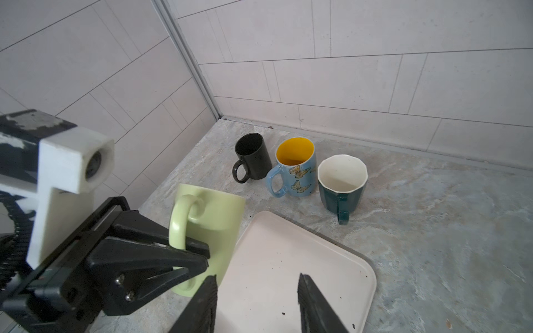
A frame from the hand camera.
whats the distance to the handle at [276, 170] from the gripper fingers
In centimeters, please.
32 centimetres
Suppose you drive the end effector forward by 60 centimetres. Would you still come up short of the blue mug at [295, 153]? Answer yes or no.
no
Does the beige tray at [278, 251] lie on the left-hand or right-hand side of the gripper?
right
How far away along the pointing direction is the teal mug at [343, 174] from the gripper fingertips? In centimeters, please.
28 centimetres
Say how far the tool tip is from the black mug at [256, 161]. In centimeters, please.
41 centimetres
